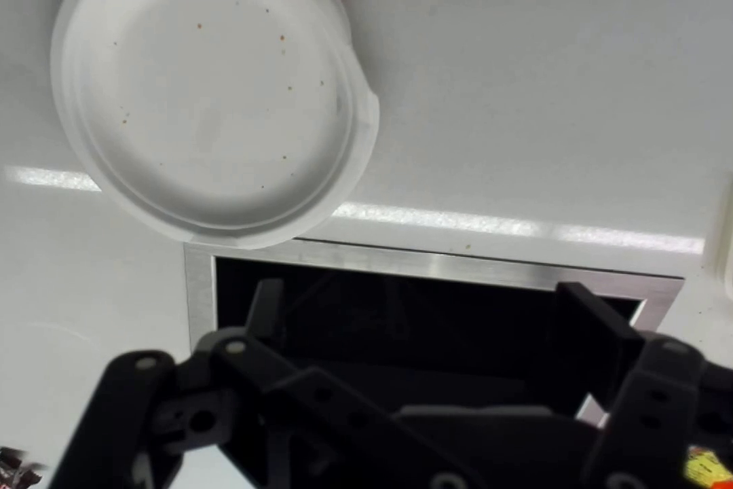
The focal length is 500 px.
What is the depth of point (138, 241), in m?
0.290
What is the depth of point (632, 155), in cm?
24.7
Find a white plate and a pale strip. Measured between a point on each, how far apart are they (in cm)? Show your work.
White plate: pixel (204, 87), depth ≈ 23.9 cm
Pale strip: pixel (732, 237), depth ≈ 26.6 cm
Gap in the image plane ≈ 28.5 cm
Depth gap = 26.6 − 23.9 = 2.7 cm
Distance = √(gap in the image plane² + depth gap²) = √(28.5² + 2.7²) = 28.6 cm
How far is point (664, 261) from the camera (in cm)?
28.1
